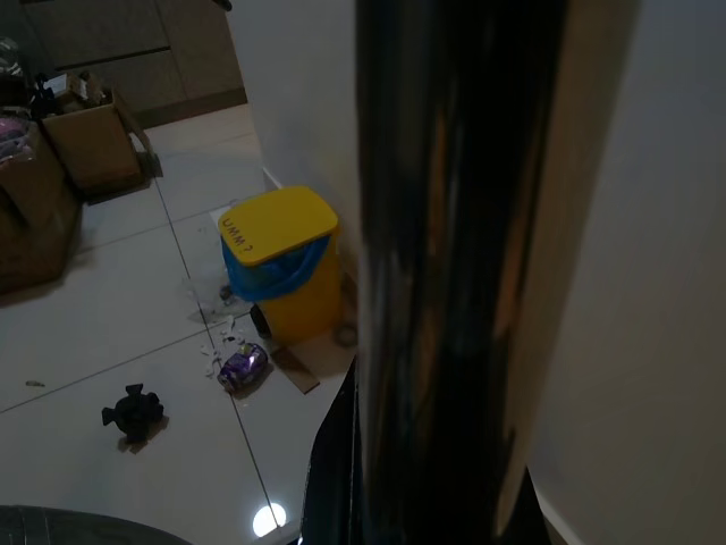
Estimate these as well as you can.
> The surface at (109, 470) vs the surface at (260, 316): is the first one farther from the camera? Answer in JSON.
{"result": false}
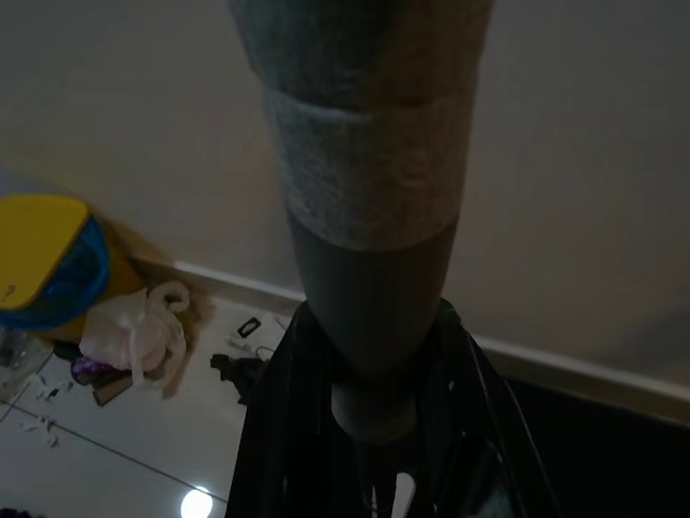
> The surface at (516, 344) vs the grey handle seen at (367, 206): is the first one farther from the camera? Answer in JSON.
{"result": true}
